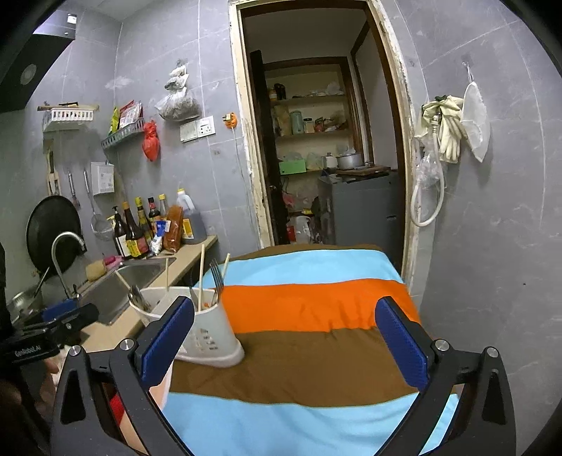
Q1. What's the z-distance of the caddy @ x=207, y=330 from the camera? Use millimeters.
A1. 283 mm

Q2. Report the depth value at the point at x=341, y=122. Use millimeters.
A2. 1919 mm

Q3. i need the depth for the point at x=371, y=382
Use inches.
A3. 9.3 in

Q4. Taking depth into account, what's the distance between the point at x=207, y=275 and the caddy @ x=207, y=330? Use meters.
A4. 0.353 m

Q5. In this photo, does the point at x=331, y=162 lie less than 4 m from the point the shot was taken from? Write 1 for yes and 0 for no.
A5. 1

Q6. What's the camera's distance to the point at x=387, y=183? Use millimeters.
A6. 1209 mm

